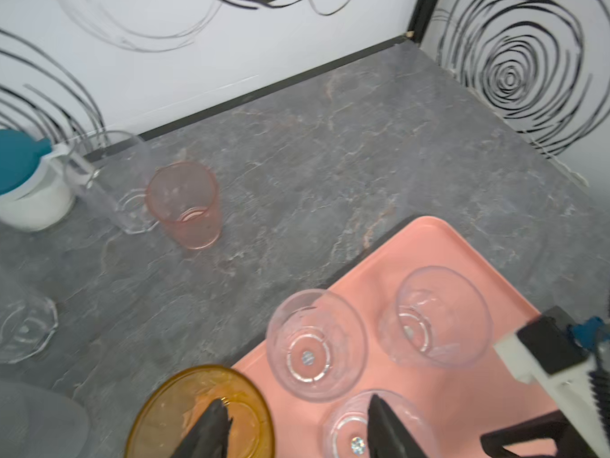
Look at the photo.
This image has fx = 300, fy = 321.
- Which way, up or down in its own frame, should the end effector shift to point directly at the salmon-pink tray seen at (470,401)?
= down
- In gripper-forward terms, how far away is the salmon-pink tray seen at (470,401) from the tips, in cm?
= 14.7
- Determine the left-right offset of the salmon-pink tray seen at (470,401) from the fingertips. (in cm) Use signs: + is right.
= +18.2
